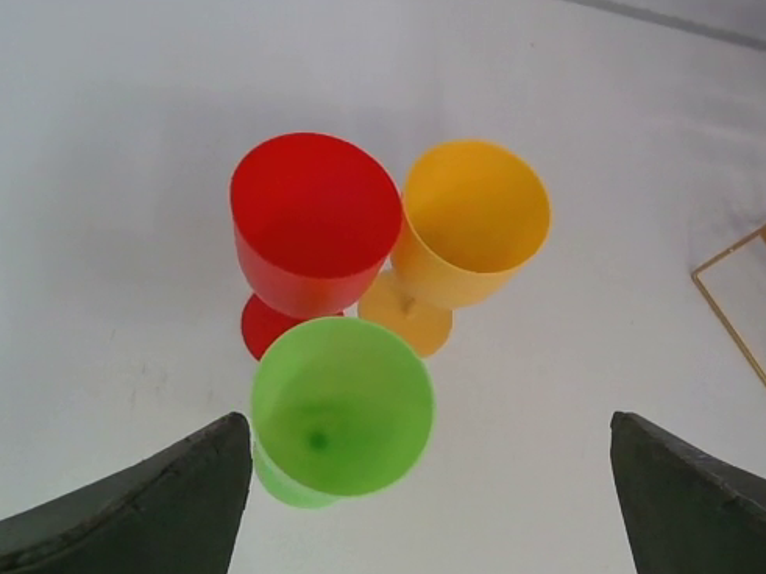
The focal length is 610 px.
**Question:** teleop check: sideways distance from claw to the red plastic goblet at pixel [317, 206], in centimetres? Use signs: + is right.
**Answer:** -6.5

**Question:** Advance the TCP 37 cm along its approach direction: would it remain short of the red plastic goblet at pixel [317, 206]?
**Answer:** nope

